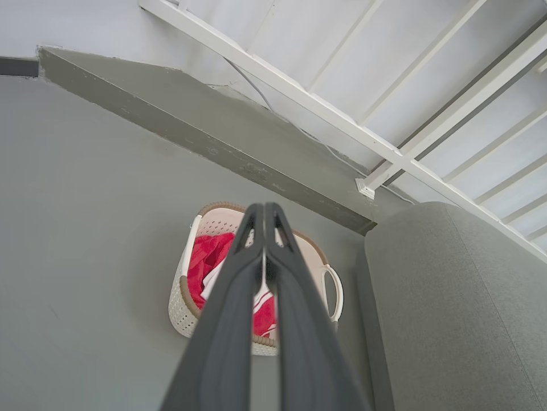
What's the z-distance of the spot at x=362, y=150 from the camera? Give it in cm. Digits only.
111.8
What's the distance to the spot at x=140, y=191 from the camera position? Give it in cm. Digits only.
58.1
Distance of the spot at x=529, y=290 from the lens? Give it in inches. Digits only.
20.4
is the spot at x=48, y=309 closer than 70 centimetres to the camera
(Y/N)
Y.
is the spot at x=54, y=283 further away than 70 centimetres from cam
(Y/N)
N.
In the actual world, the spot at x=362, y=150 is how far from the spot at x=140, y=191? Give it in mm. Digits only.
856
